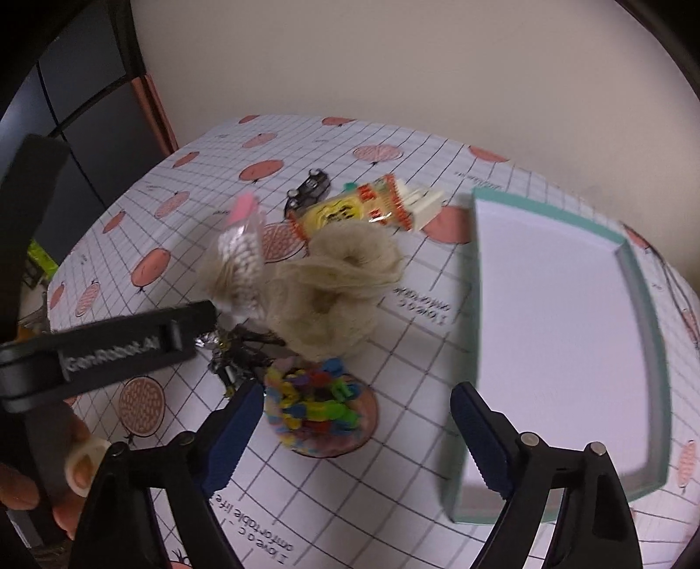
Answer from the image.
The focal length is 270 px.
(1) Tell me the distance from the viewpoint to pixel (270, 230). Write numbers in words.
Solution: two hundred seventy-four millimetres
(2) what depth is pixel (159, 223) at
Write numbers in words.
Solution: three hundred twenty-four millimetres
(3) Along the optical axis, what's the offset from the fluffy cream scrunchie at pixel (336, 284) to pixel (455, 173)? Write numbers in words.
Solution: one hundred twenty-six millimetres
(4) How much farther into the scene does the yellow-and-red snack packet at pixel (354, 210) lie than the table at pixel (438, 350)? Write numbers in words.
Solution: thirty-two millimetres
(5) Can you measure the fluffy cream scrunchie at pixel (336, 284) to the table at pixel (438, 350)? Write numbers in words.
Solution: eighty-seven millimetres
(6) Find the distance between pixel (204, 221) and the camera. Write numbers in words.
Solution: three hundred two millimetres
(7) Could you tell me how far apart pixel (159, 223) and the yellow-and-red snack packet at pixel (354, 210) really are? Write numbers in words.
Solution: three hundred twenty-five millimetres
